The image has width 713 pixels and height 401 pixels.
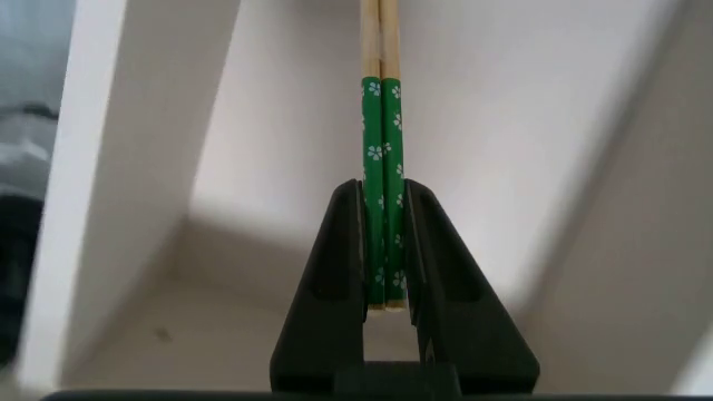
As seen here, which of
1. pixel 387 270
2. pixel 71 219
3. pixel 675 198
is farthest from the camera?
pixel 675 198

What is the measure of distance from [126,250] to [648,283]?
1.095 ft

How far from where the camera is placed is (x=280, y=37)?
0.279 m

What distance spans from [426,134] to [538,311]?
191mm

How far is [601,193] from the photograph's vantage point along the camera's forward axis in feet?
0.993

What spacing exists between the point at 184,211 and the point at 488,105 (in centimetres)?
26.9

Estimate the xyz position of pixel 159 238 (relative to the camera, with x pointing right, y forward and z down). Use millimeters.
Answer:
(-142, 267, 30)

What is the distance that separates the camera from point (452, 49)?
29.5 cm

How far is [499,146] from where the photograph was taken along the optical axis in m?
0.314

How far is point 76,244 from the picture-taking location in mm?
164

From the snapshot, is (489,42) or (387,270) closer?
(387,270)

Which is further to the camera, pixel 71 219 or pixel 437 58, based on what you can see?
pixel 437 58

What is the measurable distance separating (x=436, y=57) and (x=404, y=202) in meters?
0.220

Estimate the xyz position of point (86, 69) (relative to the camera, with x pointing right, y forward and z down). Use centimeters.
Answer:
(-10.8, 14.6, -5.2)

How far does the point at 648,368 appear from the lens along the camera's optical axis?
22.6cm

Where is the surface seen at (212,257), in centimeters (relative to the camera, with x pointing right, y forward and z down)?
(-12.5, 32.2, 5.3)

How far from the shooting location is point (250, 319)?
1.001 feet

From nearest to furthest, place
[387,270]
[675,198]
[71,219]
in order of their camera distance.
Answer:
[387,270] < [71,219] < [675,198]

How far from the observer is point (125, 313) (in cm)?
24.5

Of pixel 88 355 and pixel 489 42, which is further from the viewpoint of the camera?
pixel 489 42

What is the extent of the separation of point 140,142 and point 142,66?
4.2 cm

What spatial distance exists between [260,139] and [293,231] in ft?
0.271

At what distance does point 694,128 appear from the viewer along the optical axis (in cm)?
24.0
